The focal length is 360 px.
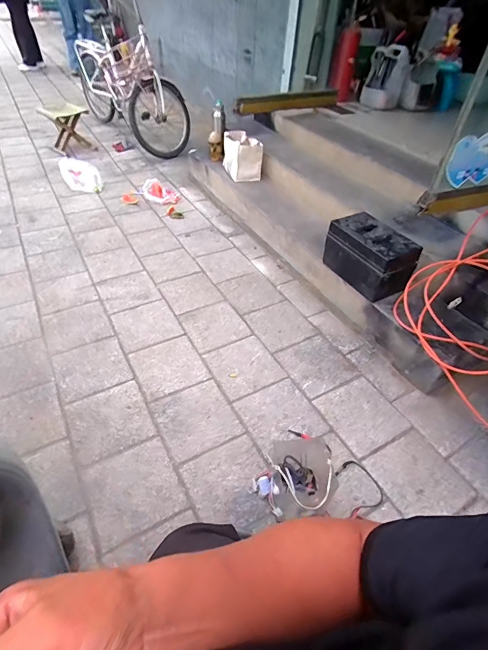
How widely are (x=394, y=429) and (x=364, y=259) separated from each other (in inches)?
23.27

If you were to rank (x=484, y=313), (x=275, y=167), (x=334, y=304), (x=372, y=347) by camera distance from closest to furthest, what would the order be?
(x=484, y=313) → (x=372, y=347) → (x=334, y=304) → (x=275, y=167)

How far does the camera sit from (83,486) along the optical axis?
101.9 cm

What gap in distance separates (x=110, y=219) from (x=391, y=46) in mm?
1898

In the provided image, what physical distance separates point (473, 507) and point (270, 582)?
3.260ft

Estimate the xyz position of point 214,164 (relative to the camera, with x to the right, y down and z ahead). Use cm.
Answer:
(-17.9, -97.1, 219.3)

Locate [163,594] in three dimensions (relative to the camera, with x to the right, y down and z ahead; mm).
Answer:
(-57, 191, 256)

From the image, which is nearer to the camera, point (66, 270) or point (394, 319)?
point (394, 319)

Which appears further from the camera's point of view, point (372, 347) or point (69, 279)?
point (69, 279)

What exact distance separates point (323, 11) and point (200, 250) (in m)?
1.587

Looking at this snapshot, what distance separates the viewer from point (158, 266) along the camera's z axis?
5.971 feet

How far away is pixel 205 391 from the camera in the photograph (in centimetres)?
127.5

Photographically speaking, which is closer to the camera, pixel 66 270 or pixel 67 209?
pixel 66 270

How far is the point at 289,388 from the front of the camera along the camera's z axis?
128.0 centimetres

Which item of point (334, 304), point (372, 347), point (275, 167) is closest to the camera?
point (372, 347)

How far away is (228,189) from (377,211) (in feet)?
2.915

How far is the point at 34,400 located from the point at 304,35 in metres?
2.460

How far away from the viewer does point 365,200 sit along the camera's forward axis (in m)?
1.662

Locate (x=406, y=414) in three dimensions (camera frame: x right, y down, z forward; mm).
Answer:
(543, 298, 1208)

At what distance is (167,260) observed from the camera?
6.068ft

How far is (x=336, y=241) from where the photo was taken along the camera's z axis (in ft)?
4.579

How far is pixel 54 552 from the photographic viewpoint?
0.546 meters

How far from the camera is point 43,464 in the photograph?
105.5cm
